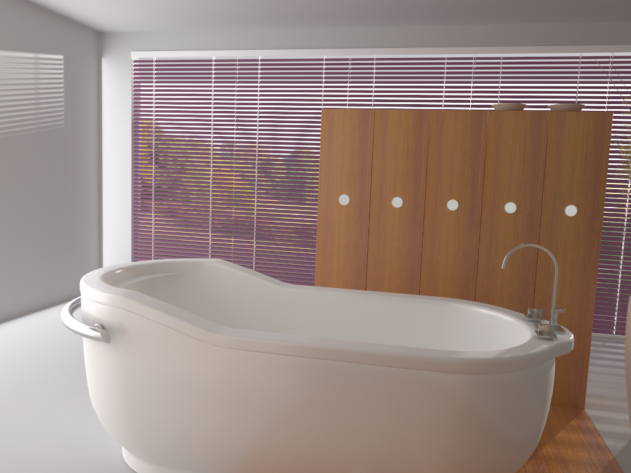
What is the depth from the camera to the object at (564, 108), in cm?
273.6
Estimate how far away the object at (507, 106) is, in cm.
279.4
